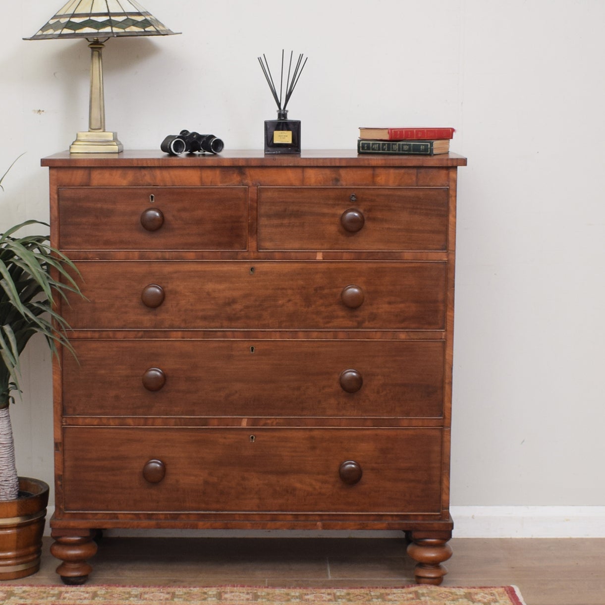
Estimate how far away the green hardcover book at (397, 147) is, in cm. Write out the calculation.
Opposite edges: (357, 147), (449, 147)
Actual size ≈ 23.8 cm
Size in pixels = 449 − 357 = 92 px
Focal length ≈ 880 px
Distance = focal length × actual size ÷ size in pixels = 880 × 23.8 ÷ 92 = 227.7 cm
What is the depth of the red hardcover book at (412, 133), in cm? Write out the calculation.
Opposite edges: (359, 134), (453, 134)
Actual size ≈ 24.5 cm
Size in pixels = 453 − 359 = 94 px
Distance = focal length × actual size ÷ size in pixels = 880 × 24.5 ÷ 94 = 229.4 cm
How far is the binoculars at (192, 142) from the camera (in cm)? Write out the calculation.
Opposite edges: (160, 145), (223, 142)
Actual size ≈ 16.9 cm
Size in pixels = √((223 − 160)² + (145 − 142)²) = 63 px
Distance = focal length × actual size ÷ size in pixels = 880 × 16.9 ÷ 63 = 236.1 cm
